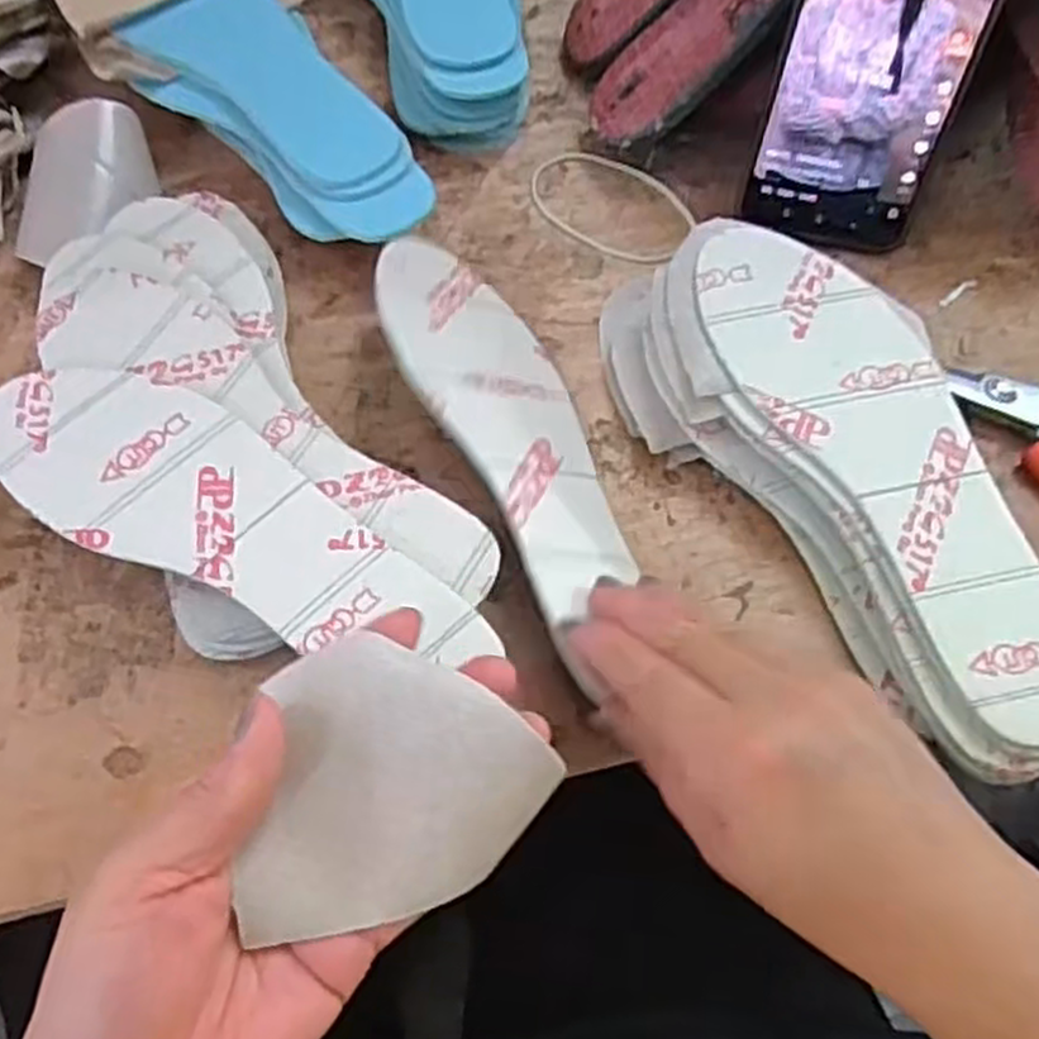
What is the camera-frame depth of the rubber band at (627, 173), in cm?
46.6
